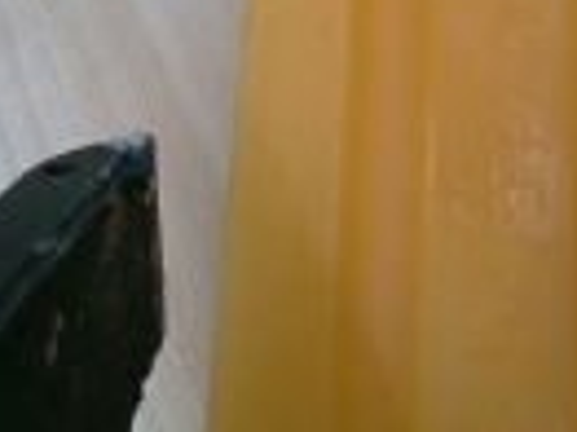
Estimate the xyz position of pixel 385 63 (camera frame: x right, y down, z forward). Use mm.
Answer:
(13, -21, 129)

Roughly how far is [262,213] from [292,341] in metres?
0.017

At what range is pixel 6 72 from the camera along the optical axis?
165 mm

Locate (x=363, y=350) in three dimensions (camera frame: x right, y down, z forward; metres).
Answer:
(0.010, 0.017, 0.122)

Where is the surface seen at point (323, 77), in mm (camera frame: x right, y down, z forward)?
(5, -19, 128)

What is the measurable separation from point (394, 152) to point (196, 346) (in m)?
0.049

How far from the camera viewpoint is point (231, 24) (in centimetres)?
16.4

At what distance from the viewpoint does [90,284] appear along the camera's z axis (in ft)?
0.264

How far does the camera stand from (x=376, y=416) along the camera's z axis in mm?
120

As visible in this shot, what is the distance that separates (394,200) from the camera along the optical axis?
0.410 feet

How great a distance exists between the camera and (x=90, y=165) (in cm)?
8.7

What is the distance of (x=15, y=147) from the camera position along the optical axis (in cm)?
16.3

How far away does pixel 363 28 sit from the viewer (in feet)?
0.426

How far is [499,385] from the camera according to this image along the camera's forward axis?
0.120 m

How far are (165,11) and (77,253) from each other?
95 mm
